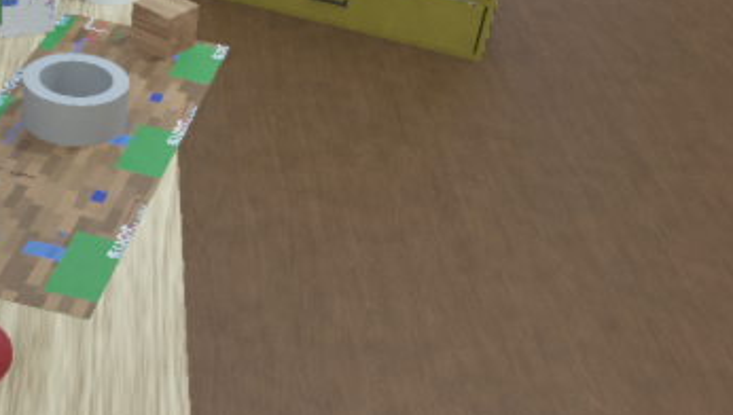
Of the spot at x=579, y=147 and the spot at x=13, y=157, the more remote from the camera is the spot at x=579, y=147.
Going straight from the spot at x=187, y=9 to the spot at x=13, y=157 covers 0.31 metres.
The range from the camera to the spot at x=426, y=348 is 2.13 metres.
